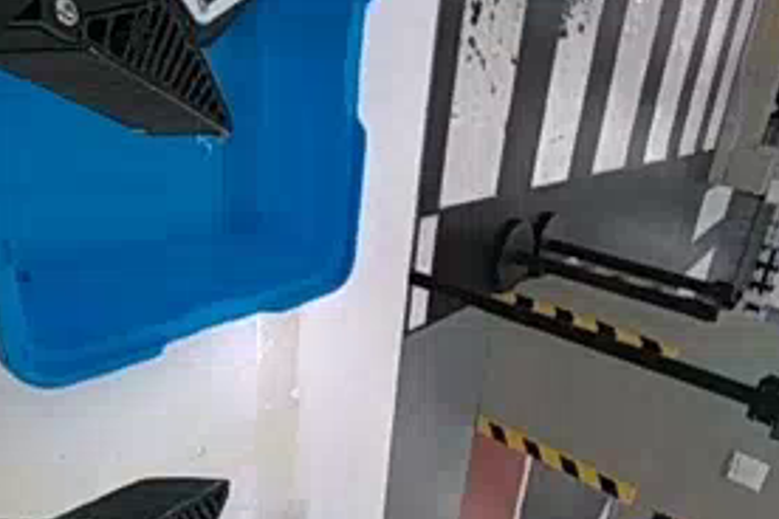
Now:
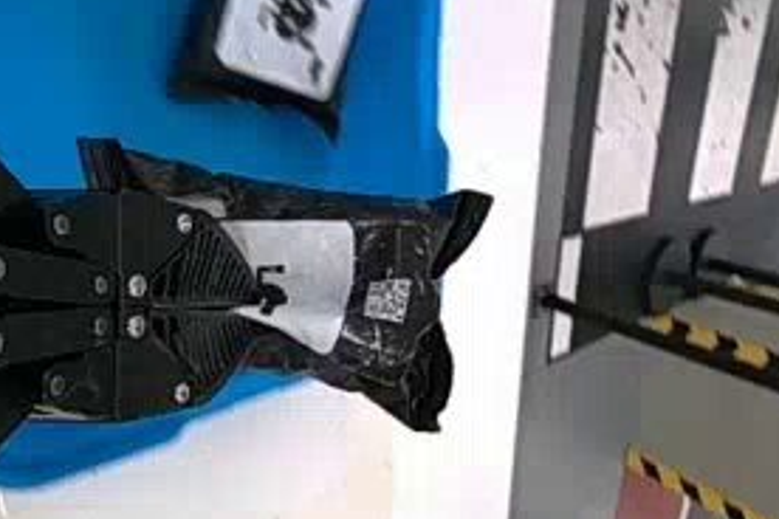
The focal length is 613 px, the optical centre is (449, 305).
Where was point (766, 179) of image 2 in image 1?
[596, 170]
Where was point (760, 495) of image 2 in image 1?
[589, 445]
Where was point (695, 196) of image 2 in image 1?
[537, 182]
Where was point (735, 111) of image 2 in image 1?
[571, 107]
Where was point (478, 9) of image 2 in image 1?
[379, 15]
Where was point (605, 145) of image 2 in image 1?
[459, 131]
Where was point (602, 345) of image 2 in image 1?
[457, 317]
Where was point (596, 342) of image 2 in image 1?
[453, 314]
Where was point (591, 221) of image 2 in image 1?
[446, 202]
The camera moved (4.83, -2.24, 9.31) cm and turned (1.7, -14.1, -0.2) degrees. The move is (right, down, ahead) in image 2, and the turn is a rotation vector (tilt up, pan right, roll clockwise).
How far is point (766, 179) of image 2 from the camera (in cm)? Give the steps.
Match in image 1: (596, 170)
Lens distortion: small
Corrected for the turn = (596, 170) rotated by (-1.7, 14.1, 0.2) degrees = (768, 178)
Shift in x = 768 − 766 = 2 px, too small to triangulate
Depth by eye ≈ 299.7 cm
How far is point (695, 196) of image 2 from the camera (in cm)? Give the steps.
Match in image 1: (537, 182)
Lens distortion: small
Corrected for the turn = (537, 182) rotated by (-1.7, 14.1, 0.2) degrees = (699, 194)
Shift in x = 699 − 695 = 4 px, too small to triangulate
Depth by eye ≈ 248.9 cm
